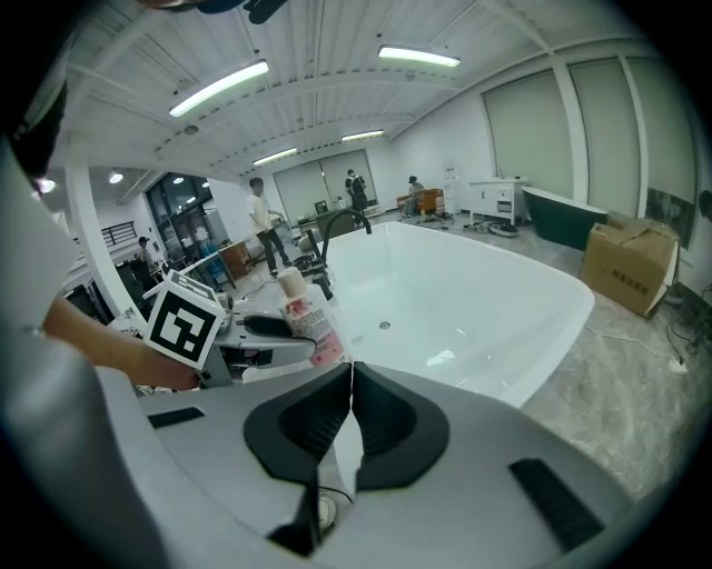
[request] Which is the more faraway one, point x=269, y=148 or point x=502, y=210?
[reply] Point x=269, y=148.
[request] Which has the larger depth value, point x=233, y=339 or point x=452, y=170?
[reply] Point x=452, y=170.
[request] point x=397, y=240 vs point x=218, y=197, which is further away
[reply] Point x=218, y=197.
[request] Tell me if point x=310, y=160 is nearer to the camera than 2.7 metres.
[reply] Nope.
[request] how far between point x=269, y=148 and point x=502, y=210
(in m)
[reply] Approximately 5.5 metres.
